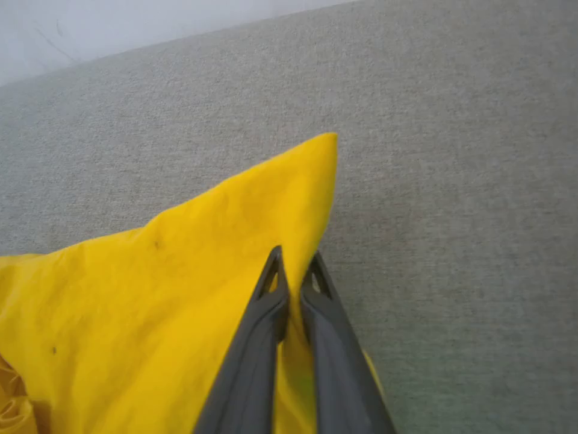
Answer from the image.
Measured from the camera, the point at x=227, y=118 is 8.6 inches away.
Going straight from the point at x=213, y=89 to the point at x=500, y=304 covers 9.5 inches.
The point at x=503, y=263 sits 5.2 inches from the camera.
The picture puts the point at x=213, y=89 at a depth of 9.5 inches.
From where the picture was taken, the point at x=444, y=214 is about 5.8 inches away.
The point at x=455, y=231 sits 5.6 inches from the camera.
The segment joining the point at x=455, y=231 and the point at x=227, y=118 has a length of 6.6 inches.
